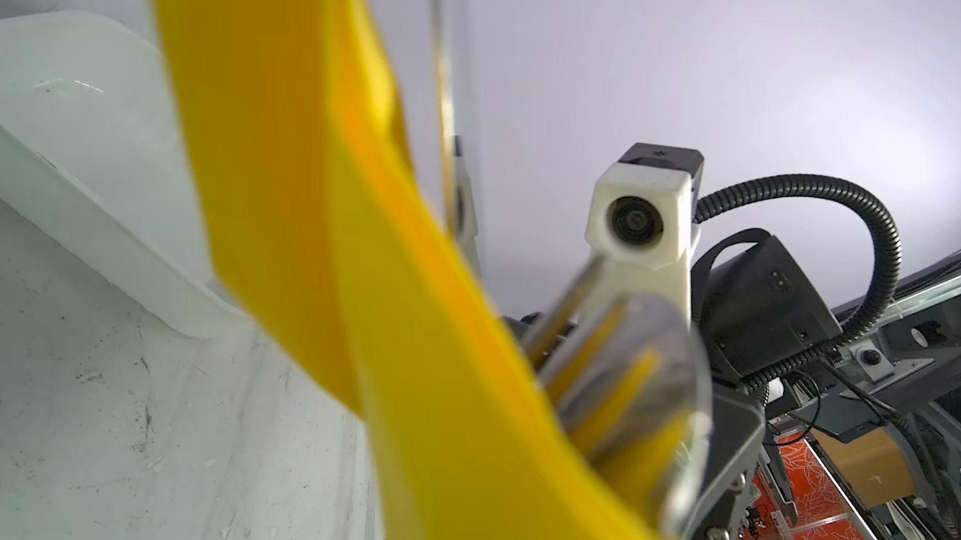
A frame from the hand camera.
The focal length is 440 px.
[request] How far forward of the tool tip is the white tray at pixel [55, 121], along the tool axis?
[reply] About 29.0 centimetres
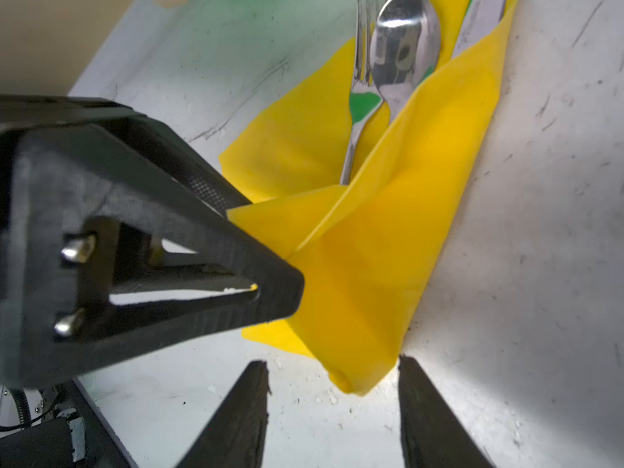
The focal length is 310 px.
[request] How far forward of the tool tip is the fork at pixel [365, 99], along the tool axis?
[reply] About 10.9 centimetres
